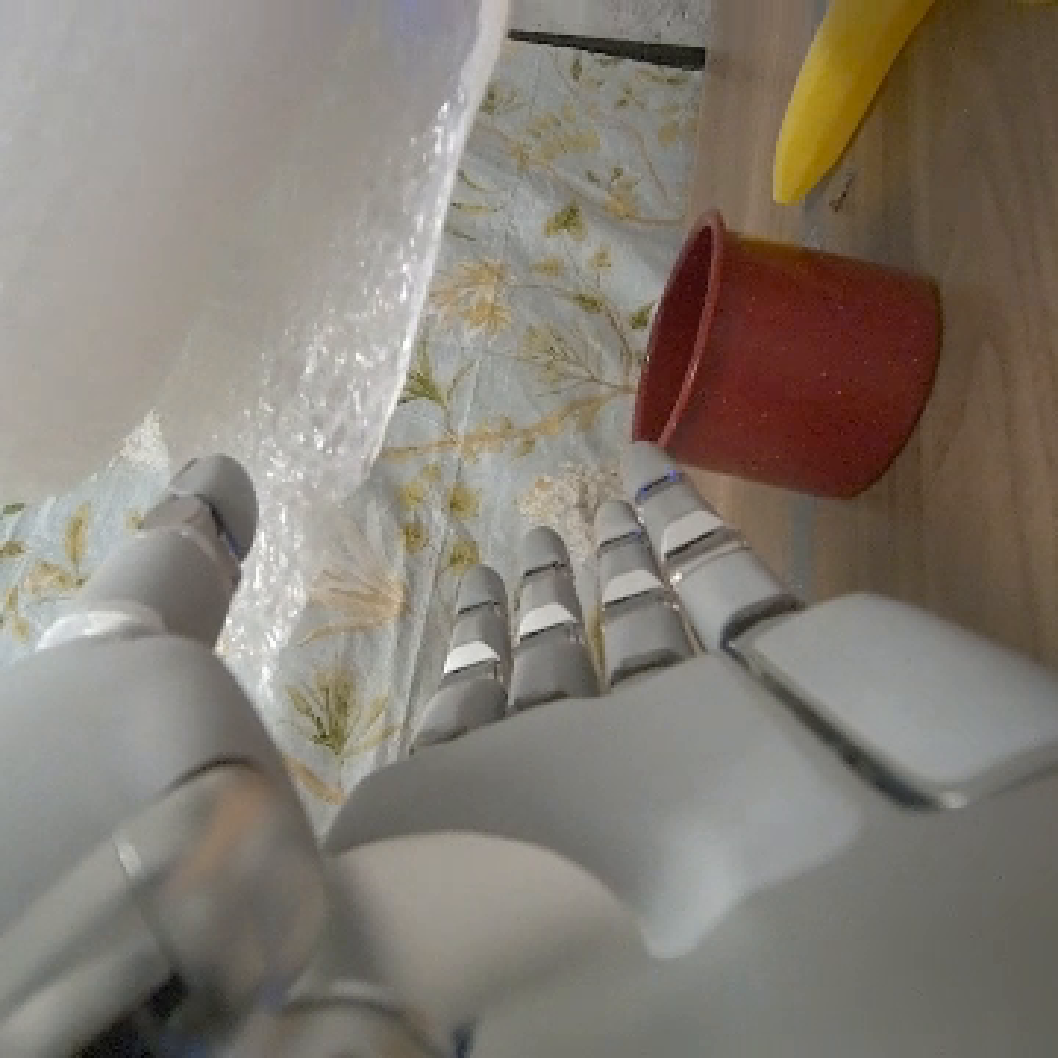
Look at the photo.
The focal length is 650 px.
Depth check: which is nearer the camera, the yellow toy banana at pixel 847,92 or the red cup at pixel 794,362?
red cup

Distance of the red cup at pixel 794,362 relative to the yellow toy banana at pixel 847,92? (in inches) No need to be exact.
7

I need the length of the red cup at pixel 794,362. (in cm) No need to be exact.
11

